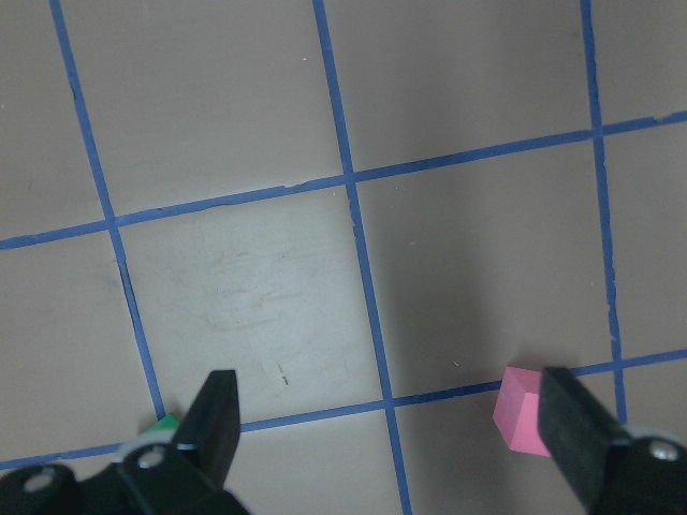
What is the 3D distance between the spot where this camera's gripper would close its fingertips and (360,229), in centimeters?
33.5

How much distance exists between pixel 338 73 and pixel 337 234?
149mm

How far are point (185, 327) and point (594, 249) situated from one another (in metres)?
0.413

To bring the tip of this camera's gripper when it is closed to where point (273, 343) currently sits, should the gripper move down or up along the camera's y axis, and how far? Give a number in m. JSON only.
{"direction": "down", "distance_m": 0.051}

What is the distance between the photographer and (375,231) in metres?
0.488

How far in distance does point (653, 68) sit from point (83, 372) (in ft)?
2.066

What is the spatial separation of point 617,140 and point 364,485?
17.06 inches

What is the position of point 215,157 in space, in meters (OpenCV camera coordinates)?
(-0.130, -0.094, 0.476)

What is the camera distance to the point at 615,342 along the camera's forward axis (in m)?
0.508

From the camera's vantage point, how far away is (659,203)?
0.481 metres

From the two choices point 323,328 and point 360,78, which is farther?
point 323,328

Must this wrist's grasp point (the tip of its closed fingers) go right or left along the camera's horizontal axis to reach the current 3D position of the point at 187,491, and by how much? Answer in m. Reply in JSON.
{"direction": "left", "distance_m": 0.039}

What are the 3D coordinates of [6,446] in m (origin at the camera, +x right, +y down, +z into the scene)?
(-0.369, 0.204, 0.534)

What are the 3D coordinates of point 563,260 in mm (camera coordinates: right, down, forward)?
(207, 4, 493)

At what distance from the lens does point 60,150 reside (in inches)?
18.71

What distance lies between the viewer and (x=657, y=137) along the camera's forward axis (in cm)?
47.0

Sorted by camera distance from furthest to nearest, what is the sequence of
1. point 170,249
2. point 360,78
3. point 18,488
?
1. point 170,249
2. point 360,78
3. point 18,488

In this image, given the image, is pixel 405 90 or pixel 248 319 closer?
pixel 405 90

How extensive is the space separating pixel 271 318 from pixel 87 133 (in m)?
0.247

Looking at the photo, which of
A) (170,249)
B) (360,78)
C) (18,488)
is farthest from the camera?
(170,249)

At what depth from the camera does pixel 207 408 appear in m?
0.121

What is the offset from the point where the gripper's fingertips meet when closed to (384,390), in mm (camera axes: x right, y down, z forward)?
(22, 100, 360)

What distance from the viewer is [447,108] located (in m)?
0.466

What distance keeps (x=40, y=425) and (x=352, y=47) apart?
1.643 feet

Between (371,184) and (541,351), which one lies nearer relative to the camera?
(371,184)

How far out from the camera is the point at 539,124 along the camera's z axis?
1.536 feet

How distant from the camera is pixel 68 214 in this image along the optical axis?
48.7cm
